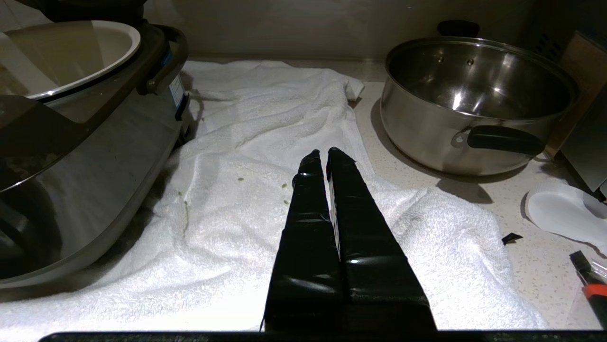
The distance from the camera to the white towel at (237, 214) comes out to 36.9 cm.
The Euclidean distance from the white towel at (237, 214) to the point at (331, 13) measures 41.8 cm.
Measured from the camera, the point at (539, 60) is 40.9 cm away.
